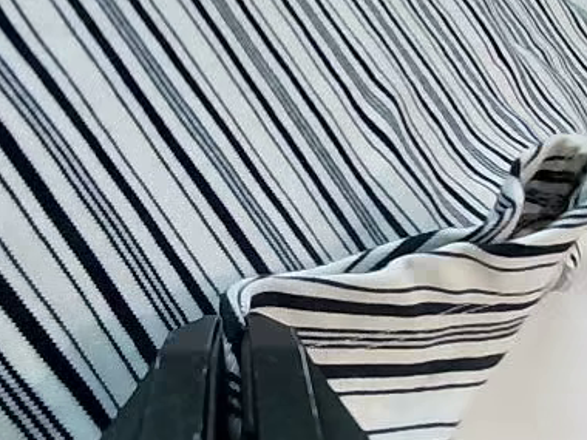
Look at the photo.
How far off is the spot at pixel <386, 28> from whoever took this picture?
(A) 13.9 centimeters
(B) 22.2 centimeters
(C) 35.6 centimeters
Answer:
(B)
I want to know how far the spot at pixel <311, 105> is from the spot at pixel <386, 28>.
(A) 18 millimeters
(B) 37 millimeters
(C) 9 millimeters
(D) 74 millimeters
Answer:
(D)
